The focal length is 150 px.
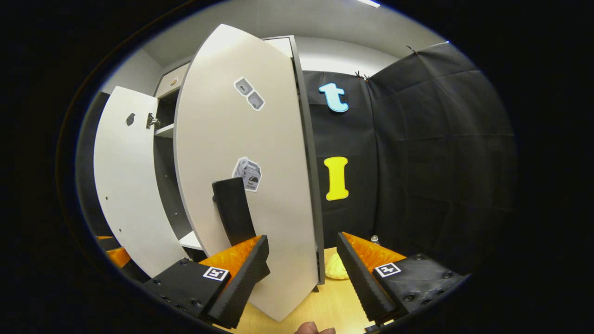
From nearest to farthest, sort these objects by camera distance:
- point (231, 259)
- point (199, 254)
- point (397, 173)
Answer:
point (231, 259) < point (199, 254) < point (397, 173)

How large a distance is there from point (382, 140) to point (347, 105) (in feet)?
1.324

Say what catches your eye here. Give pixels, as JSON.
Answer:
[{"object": "dark handle", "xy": [233, 211]}]

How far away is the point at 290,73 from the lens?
0.984ft

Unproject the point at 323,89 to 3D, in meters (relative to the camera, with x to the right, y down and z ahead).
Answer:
(0.197, -0.700, 0.964)

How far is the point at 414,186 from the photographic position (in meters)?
0.715

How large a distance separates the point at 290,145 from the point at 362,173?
0.898 metres

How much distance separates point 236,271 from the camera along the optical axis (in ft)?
0.233

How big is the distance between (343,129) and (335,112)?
0.158 meters

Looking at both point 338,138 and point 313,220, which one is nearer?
point 313,220

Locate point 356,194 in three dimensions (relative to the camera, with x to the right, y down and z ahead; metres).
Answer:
(0.440, 0.204, 1.038)

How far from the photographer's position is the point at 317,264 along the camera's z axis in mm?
366

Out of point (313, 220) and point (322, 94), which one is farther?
point (322, 94)

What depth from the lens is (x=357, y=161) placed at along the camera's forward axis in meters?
1.028

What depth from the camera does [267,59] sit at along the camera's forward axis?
9.73 inches

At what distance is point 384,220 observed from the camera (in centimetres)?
97.6

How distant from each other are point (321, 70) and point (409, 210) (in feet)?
4.618

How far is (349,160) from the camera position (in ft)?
3.343
